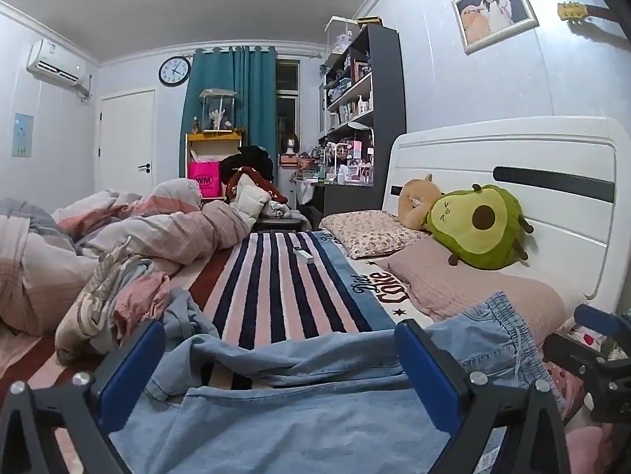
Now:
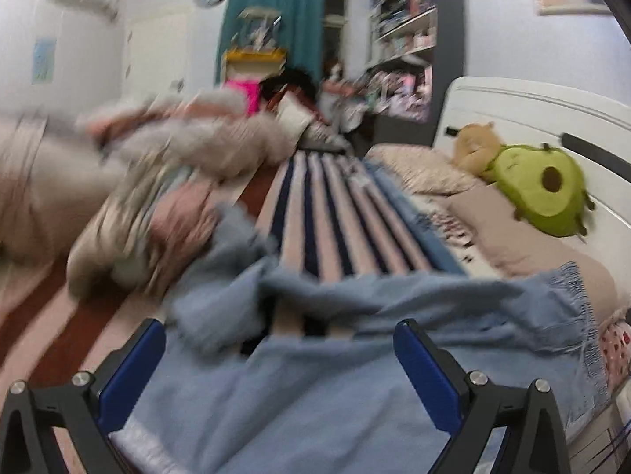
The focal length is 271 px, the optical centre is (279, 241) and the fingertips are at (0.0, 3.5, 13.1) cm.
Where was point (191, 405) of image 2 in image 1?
[147, 435]
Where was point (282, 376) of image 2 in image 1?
[205, 413]
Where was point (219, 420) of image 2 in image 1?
[162, 445]
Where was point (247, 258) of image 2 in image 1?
[188, 332]
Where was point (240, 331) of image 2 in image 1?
[180, 384]
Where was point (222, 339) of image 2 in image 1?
[167, 390]
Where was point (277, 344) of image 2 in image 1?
[201, 389]
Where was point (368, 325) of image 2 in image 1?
[284, 380]
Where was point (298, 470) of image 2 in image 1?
out of view
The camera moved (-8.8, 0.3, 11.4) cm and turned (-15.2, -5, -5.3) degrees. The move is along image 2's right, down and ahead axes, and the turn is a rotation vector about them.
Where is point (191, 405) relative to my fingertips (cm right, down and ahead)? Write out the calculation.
In image 1: (147, 435)
Lens distortion: too large to triangulate
Depth ~ 22.2 cm
Right of the camera ~ -8.7 cm
Down from the camera ~ 16.3 cm
Offset = (right, down, depth) - fingertips = (-8.7, 16.3, 22.2) - (0.0, 3.5, 13.1) = (-8.7, 12.8, 9.1) cm
Between the fingers? no
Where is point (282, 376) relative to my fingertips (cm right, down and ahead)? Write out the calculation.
In image 1: (205, 413)
Lens distortion: too large to triangulate
Depth ~ 23.4 cm
Right of the camera ~ 0.2 cm
Down from the camera ~ 12.8 cm
Offset = (right, down, depth) - fingertips = (0.2, 12.8, 23.4) - (0.0, 3.5, 13.1) = (0.2, 9.3, 10.3) cm
Between the fingers? no
